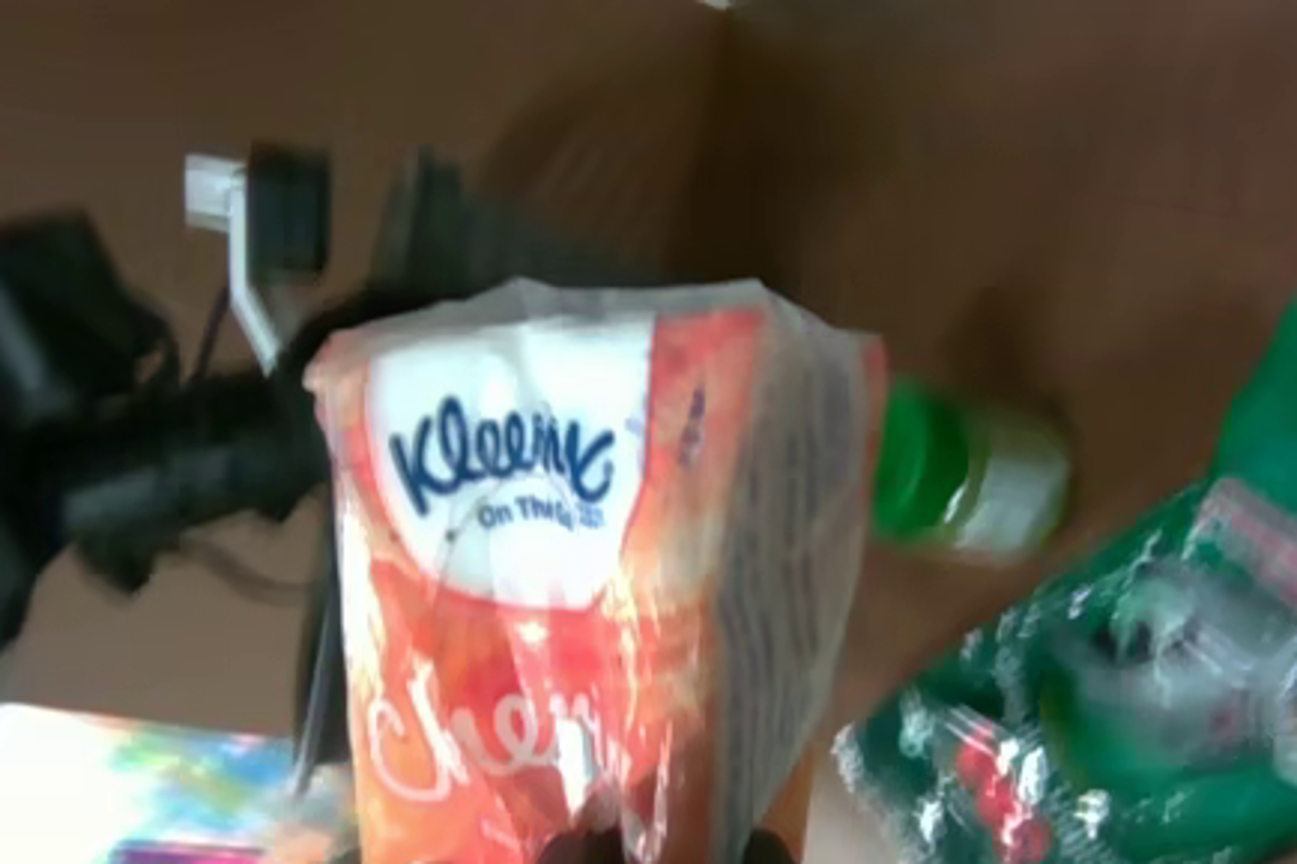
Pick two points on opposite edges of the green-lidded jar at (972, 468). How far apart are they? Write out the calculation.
Physical span ≈ 6.4 cm
Opposite edges: (958, 552), (983, 408)
Apparent span = √((983 - 958)² + (552 - 408)²) = 146 px
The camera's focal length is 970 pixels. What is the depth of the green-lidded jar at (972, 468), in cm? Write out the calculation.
Distance from the camera = focal length · physical span / apparent span = 970 · 6.4 / 146 = 42.5 cm
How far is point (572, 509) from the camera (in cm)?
10.5
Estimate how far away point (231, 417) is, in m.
0.373
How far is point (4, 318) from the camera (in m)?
0.350
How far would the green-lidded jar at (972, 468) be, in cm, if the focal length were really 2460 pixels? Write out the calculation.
Distance from the camera = focal length · physical span / apparent span = 2460 · 6.4 / 146 = 107.8 cm
